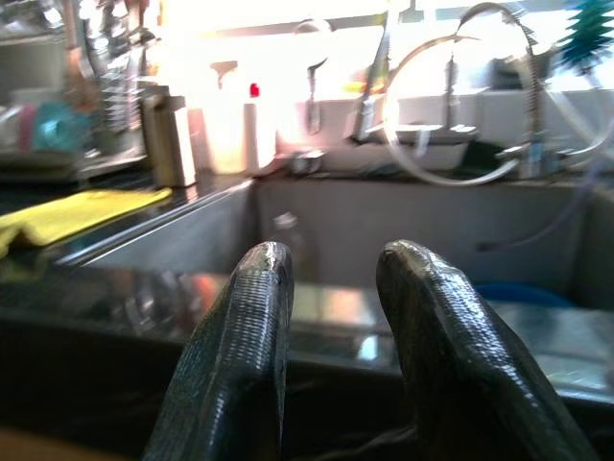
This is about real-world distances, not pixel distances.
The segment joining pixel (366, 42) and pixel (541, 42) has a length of 29.1 cm.
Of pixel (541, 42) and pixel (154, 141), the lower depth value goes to pixel (541, 42).
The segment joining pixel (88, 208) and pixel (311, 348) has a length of 43.4 cm.
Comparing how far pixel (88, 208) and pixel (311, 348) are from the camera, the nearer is pixel (311, 348).
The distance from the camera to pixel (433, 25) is 61.4 cm.
